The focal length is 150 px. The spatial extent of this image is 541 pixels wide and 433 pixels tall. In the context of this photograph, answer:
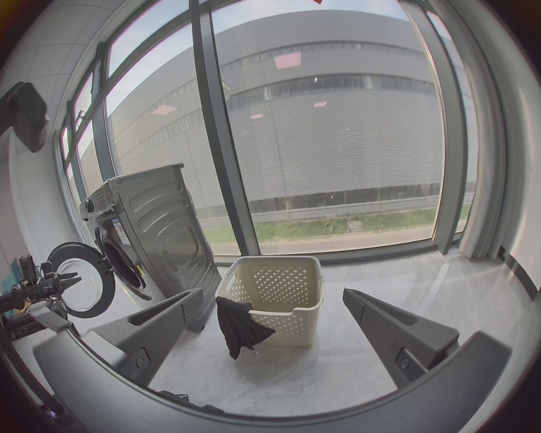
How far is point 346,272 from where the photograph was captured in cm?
88.9

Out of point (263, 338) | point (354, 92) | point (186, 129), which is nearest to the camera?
point (263, 338)

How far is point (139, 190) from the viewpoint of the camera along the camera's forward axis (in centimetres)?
44.7

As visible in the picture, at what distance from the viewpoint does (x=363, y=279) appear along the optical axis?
79.4cm

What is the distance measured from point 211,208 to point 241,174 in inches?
14.00

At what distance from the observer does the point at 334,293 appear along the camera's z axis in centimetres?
76.5

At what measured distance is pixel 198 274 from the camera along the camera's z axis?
73.0cm

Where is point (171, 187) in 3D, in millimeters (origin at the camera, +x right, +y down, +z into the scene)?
(-461, -135, 613)

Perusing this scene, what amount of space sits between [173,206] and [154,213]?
0.112 metres

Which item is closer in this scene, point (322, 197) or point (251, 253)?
point (322, 197)

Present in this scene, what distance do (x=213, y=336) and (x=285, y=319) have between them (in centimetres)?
50.1

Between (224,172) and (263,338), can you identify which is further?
(224,172)

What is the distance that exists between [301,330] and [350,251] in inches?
28.92

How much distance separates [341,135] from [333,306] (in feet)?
3.035

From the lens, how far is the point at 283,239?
1.056 metres

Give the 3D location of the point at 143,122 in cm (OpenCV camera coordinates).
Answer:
(-104.2, -76.7, 85.7)

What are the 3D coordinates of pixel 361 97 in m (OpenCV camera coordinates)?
(0.498, -0.646, 0.600)

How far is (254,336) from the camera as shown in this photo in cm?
48.5

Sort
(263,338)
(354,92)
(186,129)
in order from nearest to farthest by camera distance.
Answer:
(263,338), (354,92), (186,129)

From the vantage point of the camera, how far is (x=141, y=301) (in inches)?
25.88

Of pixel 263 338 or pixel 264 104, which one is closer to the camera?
pixel 263 338

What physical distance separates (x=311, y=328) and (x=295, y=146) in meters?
0.857

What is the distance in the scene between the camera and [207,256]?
0.827 m
